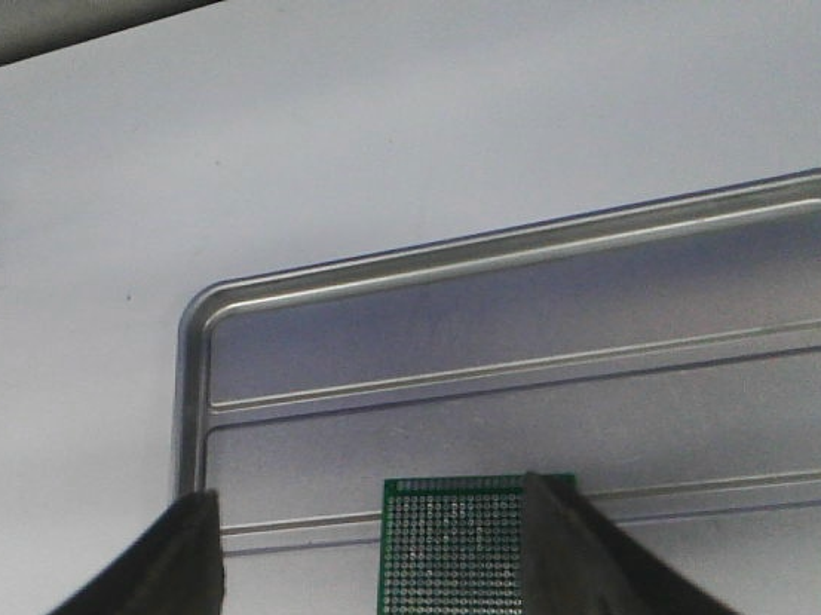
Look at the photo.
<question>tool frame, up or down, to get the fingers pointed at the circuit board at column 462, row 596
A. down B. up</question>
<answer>A. down</answer>
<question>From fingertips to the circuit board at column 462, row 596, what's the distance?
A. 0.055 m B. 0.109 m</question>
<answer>B. 0.109 m</answer>
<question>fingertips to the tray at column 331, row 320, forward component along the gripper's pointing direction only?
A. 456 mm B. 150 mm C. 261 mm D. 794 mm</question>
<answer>B. 150 mm</answer>
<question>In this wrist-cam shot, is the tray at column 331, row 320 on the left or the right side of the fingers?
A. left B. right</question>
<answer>A. left</answer>
